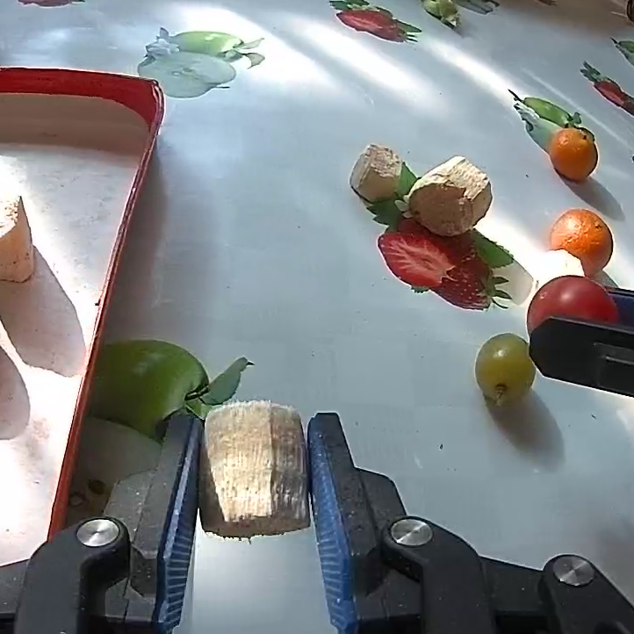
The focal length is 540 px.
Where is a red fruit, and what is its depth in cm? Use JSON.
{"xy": [418, 258], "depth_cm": 24.8}
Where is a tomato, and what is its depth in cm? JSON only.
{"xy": [579, 298], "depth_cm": 14.3}
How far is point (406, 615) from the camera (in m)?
0.07
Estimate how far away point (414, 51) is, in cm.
38.6
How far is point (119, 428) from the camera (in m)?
0.18
